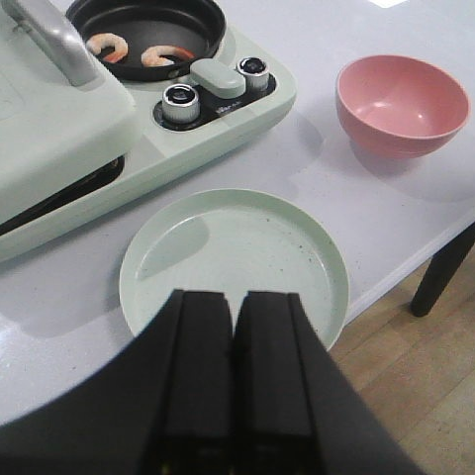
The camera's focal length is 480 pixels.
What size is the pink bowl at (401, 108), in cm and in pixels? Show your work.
Actual span ≈ 13.3 cm
Opposite edges: (336, 106), (469, 106)
Span in pixels = 469 - 336 = 133 px
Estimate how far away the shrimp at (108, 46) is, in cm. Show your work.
Actual span ≈ 4.1 cm
Opposite edges: (92, 36), (124, 56)
Span in pixels = √((124 - 92)² + (56 - 36)²) = 38 px
Depth = focal length × actual span / span in pixels = 480 × 4.1 / 38 = 51.8 cm
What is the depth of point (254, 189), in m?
0.479
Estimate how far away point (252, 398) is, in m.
0.076
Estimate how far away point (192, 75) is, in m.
0.443
